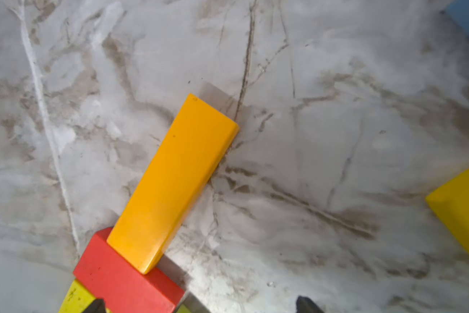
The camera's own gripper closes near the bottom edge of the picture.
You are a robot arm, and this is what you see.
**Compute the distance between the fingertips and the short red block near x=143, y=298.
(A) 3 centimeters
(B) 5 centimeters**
(B)

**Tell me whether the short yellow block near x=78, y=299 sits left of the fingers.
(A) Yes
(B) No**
(A)

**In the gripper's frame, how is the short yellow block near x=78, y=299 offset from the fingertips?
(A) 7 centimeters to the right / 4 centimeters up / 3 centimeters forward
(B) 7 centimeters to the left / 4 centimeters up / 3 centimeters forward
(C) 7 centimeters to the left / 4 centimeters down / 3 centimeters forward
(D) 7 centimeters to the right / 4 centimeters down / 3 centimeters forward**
(C)

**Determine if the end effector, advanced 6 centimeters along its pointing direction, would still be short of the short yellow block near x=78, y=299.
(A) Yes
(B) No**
(B)

